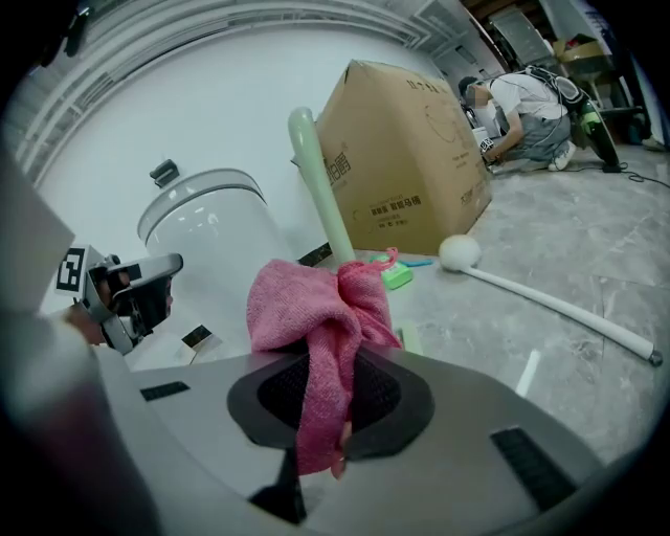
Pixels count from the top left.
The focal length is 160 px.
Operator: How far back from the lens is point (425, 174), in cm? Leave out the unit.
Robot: 36.9
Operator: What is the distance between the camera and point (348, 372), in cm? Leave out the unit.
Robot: 9.0
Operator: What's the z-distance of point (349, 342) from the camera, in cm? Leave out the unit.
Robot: 9.1
